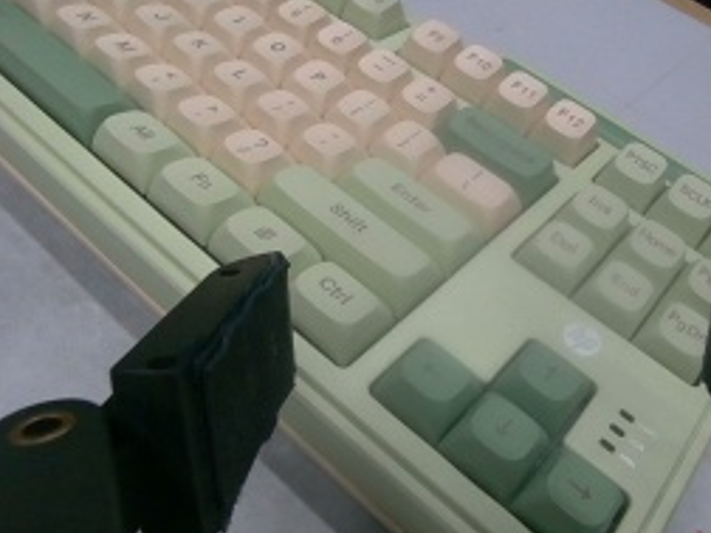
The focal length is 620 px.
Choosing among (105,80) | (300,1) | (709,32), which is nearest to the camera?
(105,80)

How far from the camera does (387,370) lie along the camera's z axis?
0.14 metres

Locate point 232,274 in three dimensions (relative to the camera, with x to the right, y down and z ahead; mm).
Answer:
(-18, 1, 95)

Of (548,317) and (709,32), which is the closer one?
(548,317)

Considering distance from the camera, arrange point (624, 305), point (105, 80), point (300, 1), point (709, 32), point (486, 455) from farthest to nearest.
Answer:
point (709, 32)
point (300, 1)
point (105, 80)
point (624, 305)
point (486, 455)

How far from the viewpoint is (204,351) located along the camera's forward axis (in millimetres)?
73

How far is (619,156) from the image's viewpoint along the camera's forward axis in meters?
0.18

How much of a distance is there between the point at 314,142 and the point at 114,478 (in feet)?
0.41

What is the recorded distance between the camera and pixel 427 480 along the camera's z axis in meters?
0.12

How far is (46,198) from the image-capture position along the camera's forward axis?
181 mm

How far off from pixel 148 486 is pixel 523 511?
77mm

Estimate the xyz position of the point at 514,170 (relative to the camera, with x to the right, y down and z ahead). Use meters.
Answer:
(0.046, -0.028, 0.174)

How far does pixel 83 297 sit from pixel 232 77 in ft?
0.25

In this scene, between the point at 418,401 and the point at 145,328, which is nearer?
the point at 418,401

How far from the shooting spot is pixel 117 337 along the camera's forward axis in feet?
0.53

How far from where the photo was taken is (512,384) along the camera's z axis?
0.13 metres

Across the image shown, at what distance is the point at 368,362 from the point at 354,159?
2.52 inches

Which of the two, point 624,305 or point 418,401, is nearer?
point 418,401

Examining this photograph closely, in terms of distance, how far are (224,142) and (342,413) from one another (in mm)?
81

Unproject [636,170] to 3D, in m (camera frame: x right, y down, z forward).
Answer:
(0.086, -0.030, 0.178)

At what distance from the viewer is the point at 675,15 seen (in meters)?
0.36

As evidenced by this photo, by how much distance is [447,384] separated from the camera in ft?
0.42

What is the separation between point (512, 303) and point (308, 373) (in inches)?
2.13
